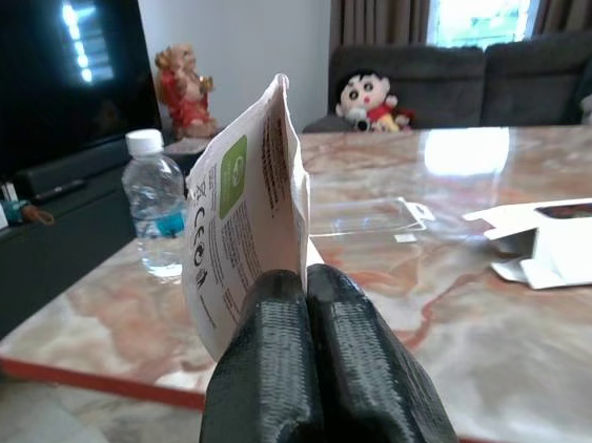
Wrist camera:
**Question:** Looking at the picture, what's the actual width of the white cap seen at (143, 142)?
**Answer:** About 3.2 centimetres across.

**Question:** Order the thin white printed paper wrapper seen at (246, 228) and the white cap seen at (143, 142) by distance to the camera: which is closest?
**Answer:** The thin white printed paper wrapper is closest.

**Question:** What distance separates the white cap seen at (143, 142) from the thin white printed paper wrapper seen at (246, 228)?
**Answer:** 28.2 centimetres

